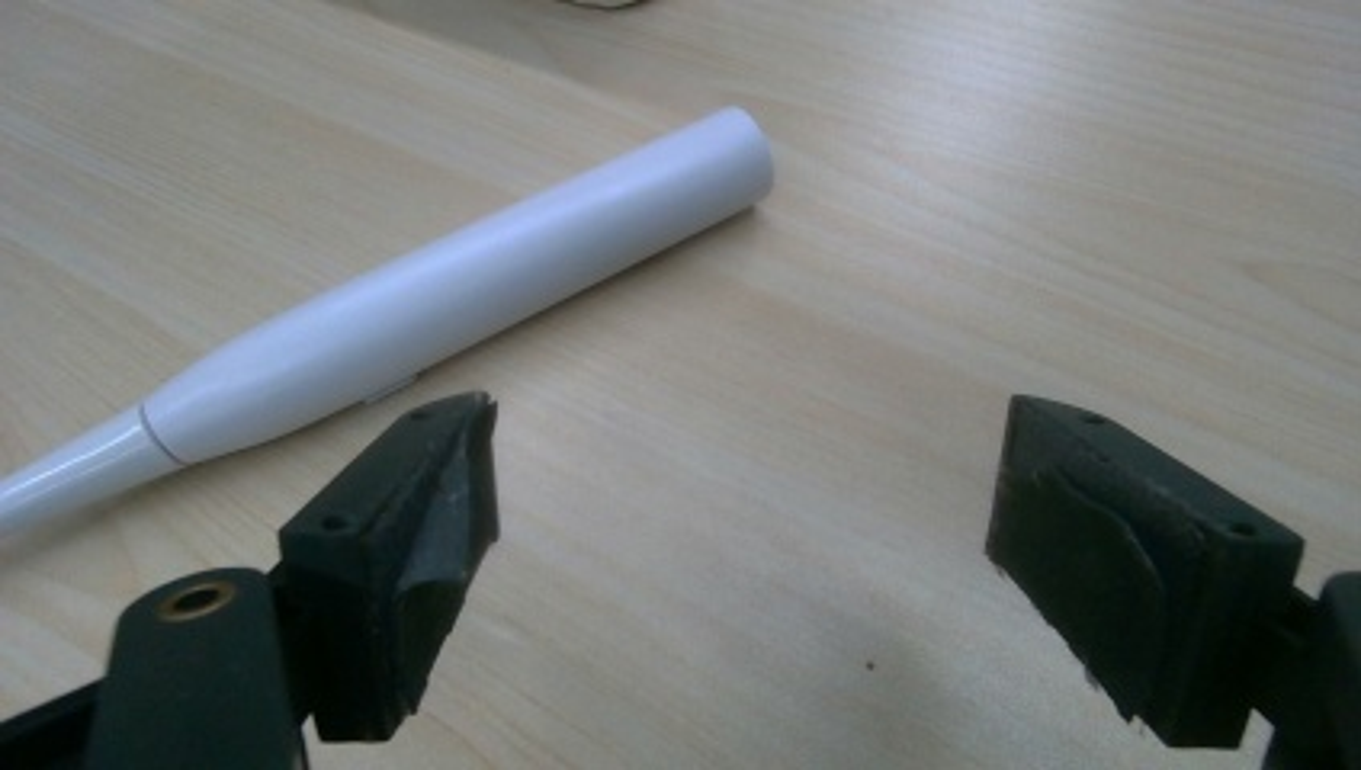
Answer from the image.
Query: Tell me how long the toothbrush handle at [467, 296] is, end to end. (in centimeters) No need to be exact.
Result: ~15 centimeters
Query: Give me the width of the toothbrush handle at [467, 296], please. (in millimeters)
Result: ~24 millimeters
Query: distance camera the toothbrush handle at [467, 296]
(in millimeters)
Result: ~159 millimeters
